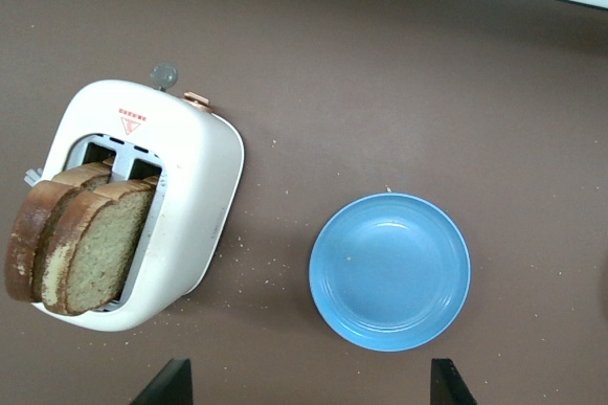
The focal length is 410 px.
Which vertical line of a 3x3 composition grid lies closer to the toaster: right or left? Answer in JSON.
Answer:
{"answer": "left"}
Shifting the gripper to the camera's left: is that moving closer to the toaster? Answer in JSON.
Answer:
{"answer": "yes"}
